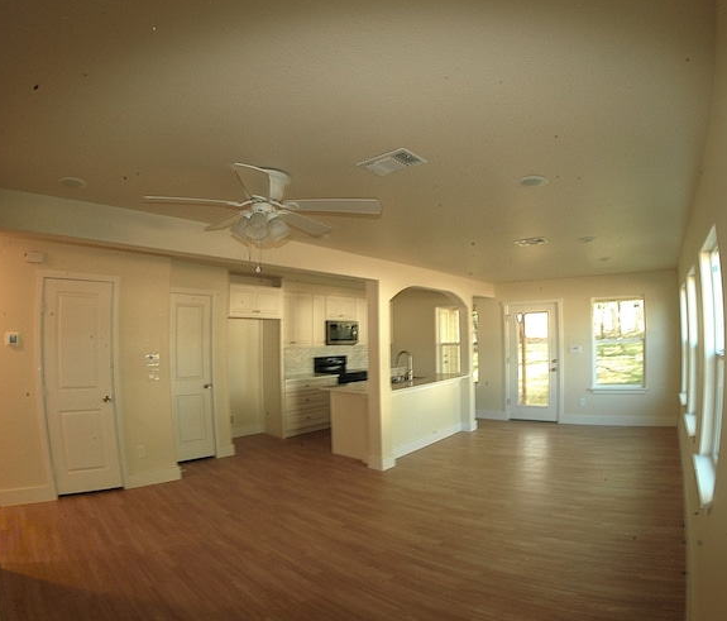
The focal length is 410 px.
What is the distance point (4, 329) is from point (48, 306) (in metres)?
0.39

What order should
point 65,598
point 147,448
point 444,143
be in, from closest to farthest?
point 444,143 < point 65,598 < point 147,448

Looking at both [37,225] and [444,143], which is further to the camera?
[37,225]

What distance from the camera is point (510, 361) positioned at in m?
8.14

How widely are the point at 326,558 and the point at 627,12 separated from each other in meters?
3.35

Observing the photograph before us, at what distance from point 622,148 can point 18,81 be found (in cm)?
280

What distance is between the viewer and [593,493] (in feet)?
13.7

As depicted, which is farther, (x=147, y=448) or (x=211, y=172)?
(x=147, y=448)

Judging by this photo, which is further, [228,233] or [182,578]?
[228,233]

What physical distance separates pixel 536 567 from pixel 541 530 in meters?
0.60

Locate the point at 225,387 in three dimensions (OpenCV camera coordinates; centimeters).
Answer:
(-189, 105, 567)

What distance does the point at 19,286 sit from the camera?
376 cm

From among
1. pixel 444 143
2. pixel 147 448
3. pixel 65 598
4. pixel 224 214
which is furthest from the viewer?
pixel 147 448

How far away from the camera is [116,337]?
4.24 m

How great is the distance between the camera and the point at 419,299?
878 cm

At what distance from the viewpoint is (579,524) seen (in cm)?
351

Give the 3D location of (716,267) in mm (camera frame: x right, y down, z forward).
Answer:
(2274, -281, 2739)

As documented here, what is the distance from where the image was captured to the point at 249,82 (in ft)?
5.16

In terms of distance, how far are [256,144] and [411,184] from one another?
1.05 metres

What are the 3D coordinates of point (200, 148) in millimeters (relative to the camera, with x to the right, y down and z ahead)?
(-858, -853, 2133)

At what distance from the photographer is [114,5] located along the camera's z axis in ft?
3.90

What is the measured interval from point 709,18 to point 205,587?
361 centimetres

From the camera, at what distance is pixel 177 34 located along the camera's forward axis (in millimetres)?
1307
